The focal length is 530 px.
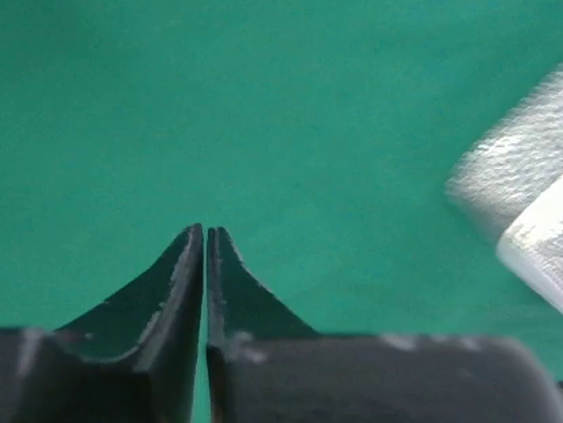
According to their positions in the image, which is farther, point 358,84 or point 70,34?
point 358,84

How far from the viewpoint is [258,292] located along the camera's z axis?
0.097m

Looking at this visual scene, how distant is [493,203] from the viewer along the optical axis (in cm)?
38.3

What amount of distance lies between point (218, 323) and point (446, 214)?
0.345 m

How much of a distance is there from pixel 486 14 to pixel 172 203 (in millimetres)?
200

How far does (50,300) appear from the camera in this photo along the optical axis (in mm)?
316

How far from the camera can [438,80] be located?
31.0 centimetres

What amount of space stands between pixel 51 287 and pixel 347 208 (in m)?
0.193

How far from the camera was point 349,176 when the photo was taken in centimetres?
33.7

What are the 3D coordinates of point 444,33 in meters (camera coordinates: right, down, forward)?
(0.087, -0.096, 0.288)

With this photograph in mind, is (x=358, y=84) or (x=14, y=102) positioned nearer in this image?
(x=14, y=102)

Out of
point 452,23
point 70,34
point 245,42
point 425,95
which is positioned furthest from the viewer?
point 425,95

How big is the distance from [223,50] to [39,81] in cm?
8.5

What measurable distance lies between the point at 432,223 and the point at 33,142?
283 mm

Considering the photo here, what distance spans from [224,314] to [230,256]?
33mm

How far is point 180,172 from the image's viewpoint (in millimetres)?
287

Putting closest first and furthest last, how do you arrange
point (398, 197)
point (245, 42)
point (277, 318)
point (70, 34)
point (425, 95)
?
1. point (277, 318)
2. point (70, 34)
3. point (245, 42)
4. point (425, 95)
5. point (398, 197)

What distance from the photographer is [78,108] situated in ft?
0.782

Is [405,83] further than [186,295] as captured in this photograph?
Yes

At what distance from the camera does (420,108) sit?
1.050 ft

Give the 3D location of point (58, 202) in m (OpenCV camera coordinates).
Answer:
(-0.117, -0.005, 0.270)

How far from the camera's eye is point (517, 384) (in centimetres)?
3.4

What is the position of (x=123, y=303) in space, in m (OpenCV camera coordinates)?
(-0.027, 0.016, 0.089)
